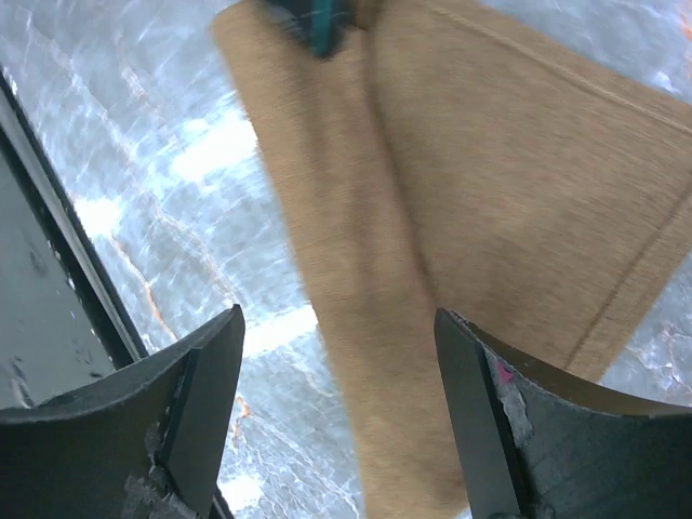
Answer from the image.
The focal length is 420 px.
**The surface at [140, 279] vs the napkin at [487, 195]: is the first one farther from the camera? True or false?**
True.

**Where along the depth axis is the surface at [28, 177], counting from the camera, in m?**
About 0.230 metres.

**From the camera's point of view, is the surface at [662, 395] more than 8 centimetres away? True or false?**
True.

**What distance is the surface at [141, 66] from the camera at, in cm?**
About 20.7 centimetres.

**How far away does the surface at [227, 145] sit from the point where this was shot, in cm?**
About 20.8 centimetres.

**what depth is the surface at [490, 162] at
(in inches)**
About 7.5 inches.

